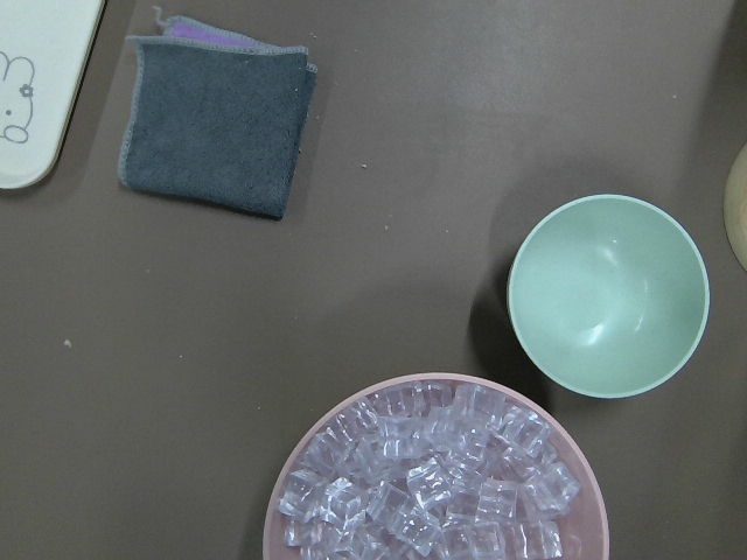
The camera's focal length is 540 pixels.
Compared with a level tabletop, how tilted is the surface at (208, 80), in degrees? 1
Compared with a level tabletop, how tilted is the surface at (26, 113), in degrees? 0
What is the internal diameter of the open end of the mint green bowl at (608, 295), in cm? 12.6
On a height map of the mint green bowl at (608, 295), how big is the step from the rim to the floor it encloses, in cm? 4.7
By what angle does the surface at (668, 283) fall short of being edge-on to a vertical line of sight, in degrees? 31
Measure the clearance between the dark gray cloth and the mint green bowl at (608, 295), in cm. 16.5
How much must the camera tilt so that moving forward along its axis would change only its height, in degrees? 2
